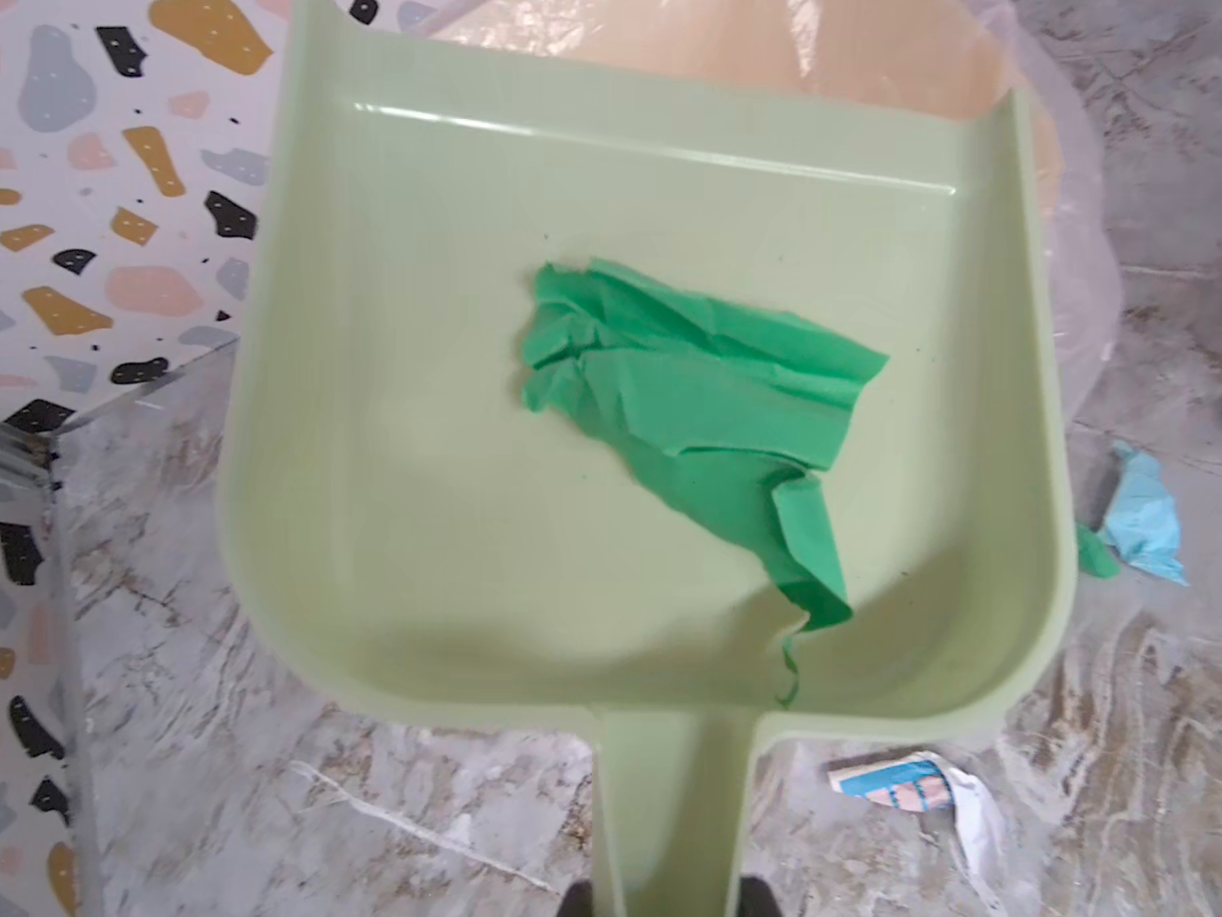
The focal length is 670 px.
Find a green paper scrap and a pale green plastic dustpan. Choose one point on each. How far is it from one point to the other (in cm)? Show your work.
Green paper scrap: pixel (715, 388), depth: about 12.1 cm
Pale green plastic dustpan: pixel (468, 578), depth: about 11.4 cm
Difference across the image: about 5.3 cm
Depth difference = 12.1 - 11.4 = 0.7 cm
Distance = sqrt(difference across the image^2 + depth difference^2) = sqrt(5.3^2 + 0.7^2) = 5.3 cm
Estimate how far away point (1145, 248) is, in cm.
47.1
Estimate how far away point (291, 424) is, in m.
0.101
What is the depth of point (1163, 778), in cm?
37.9
